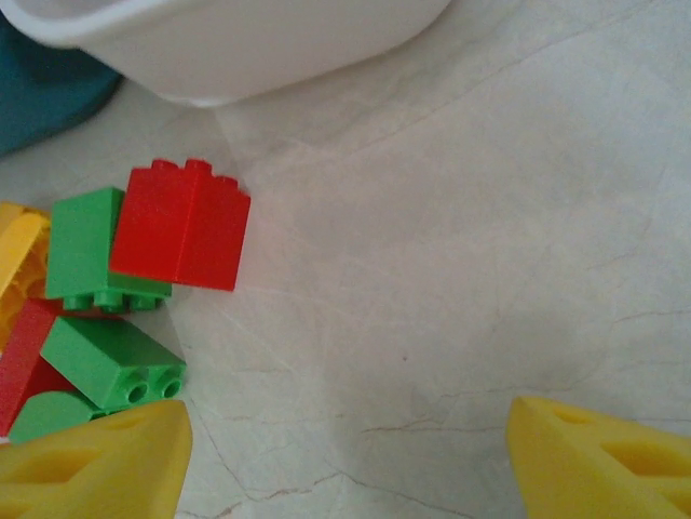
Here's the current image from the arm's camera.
With 12 o'clock as straight ahead, which is closer to the direction of the red brick at <181, 225> for a viewer in front of the camera looking back at it: 9 o'clock or 3 o'clock?
A: 9 o'clock
B: 3 o'clock
B

Turn this photo upside down. Is the gripper then to the left or right of the red brick at <181, 225>?
A: right
B: left
B

Which of the gripper's sides, left or right, faces away from the green brick at <86, 243> from the wrist camera's view?
A: left
B: right
B

